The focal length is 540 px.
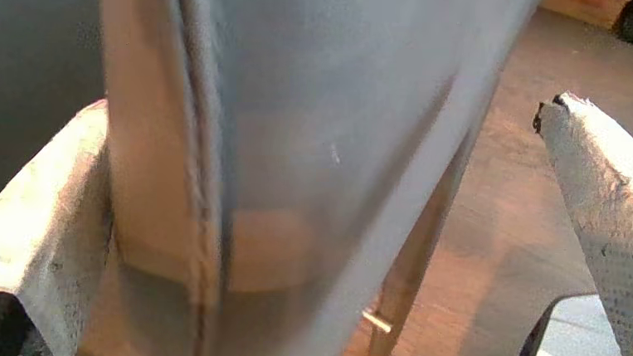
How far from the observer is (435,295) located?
2.971 feet

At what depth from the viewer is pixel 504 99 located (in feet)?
4.263

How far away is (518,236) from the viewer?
1.019 m

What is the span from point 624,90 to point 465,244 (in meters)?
0.744

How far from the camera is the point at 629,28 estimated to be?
4.661ft

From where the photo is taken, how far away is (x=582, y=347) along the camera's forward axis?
578 millimetres

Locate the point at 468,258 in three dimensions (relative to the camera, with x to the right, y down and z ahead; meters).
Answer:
(0.266, 0.140, 0.970)

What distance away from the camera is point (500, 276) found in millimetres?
951

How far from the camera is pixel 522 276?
0.957m

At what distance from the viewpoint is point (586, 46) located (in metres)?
1.510

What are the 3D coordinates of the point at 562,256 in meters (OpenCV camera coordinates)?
(0.441, 0.140, 0.997)

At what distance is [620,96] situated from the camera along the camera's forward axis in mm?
1382

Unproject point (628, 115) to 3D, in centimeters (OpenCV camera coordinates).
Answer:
(75.4, -15.2, 132.5)

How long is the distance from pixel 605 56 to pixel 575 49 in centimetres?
8.3
